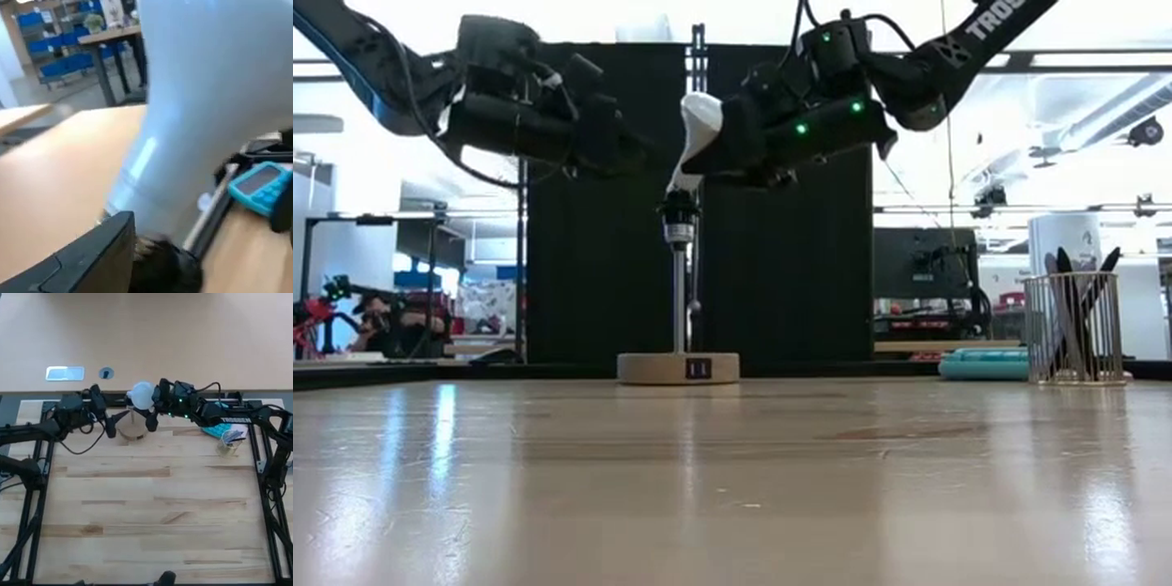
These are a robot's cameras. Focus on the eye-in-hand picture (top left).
| distance to the spot at x=33, y=30 minus distance to the spot at x=109, y=252 | 216 inches |
| distance from camera to the spot at x=70, y=72 | 226 inches |
| deeper object, the spot at x=125, y=283 vs the spot at x=173, y=217 | the spot at x=173, y=217 |
| the spot at x=183, y=166 depth estimate | 5 inches |
| depth reading for the spot at x=240, y=218 | 20 inches |
| measured distance the spot at x=70, y=72 to the spot at x=183, y=166 | 231 inches |
